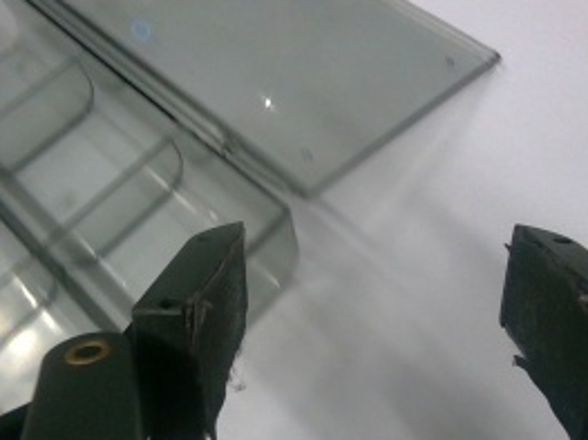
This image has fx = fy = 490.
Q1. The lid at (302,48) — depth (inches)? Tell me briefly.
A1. 8.8 inches, roughly.

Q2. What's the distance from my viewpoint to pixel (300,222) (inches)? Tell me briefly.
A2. I'd estimate 7.3 inches.

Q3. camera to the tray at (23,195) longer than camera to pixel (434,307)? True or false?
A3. True

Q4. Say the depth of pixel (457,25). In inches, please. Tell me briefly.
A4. Depth: 8.7 inches.

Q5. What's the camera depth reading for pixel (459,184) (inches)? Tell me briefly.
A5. Looks like 7.3 inches.

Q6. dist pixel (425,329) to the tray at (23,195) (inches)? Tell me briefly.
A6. Best guess: 6.5 inches.

